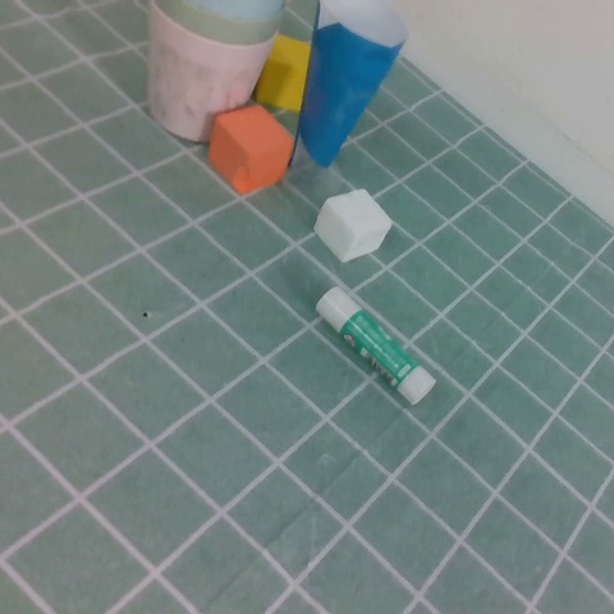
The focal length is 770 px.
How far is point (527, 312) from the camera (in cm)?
55.2
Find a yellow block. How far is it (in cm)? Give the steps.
Position in the image: (283, 79)
Endpoints: (276, 105), (294, 39)
Apparent span = sqrt((294 - 276)^2 + (105 - 39)^2) = 68 px
Actual span ≈ 4.7 cm
Depth = focal length * actual span / apparent span = 770 * 4.7 / 68 = 53.2 cm
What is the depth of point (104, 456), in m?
0.37
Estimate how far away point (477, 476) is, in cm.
44.7
